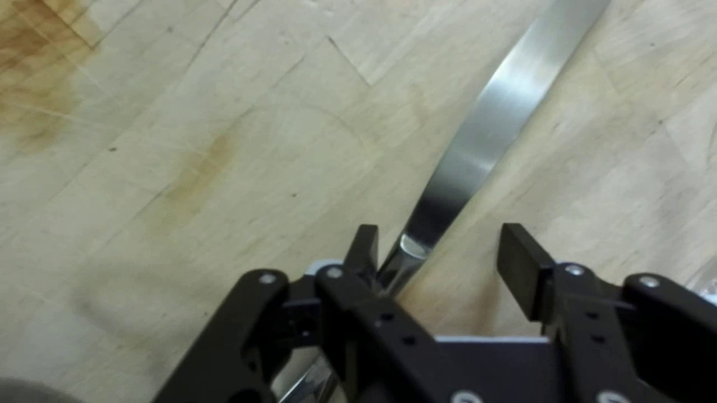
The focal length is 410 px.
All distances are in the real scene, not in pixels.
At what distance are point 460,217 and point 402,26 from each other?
0.254 ft

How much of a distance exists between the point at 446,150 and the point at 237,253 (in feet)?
0.297

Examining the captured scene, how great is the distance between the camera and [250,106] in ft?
0.482

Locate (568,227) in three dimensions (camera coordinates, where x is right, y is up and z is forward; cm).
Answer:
(9.0, -1.1, 17.8)

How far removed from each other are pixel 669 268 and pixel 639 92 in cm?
8.4

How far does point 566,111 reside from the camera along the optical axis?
165 millimetres

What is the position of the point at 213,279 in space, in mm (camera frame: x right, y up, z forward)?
(-57, -30, 160)

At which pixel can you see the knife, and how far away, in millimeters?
(476, 148), 160 millimeters

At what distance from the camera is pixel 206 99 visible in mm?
144

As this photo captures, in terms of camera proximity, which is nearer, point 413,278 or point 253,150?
point 253,150

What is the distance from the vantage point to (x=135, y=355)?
0.163 meters

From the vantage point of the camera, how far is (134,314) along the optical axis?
0.159 metres

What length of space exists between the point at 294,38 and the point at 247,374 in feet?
0.361

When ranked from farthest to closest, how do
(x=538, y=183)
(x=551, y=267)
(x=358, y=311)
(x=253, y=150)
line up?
(x=538, y=183) > (x=253, y=150) > (x=551, y=267) > (x=358, y=311)

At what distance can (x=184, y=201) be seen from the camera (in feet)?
0.496

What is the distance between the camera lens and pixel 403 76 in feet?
0.499

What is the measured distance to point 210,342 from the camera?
0.302ft

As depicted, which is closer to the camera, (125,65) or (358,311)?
(358,311)
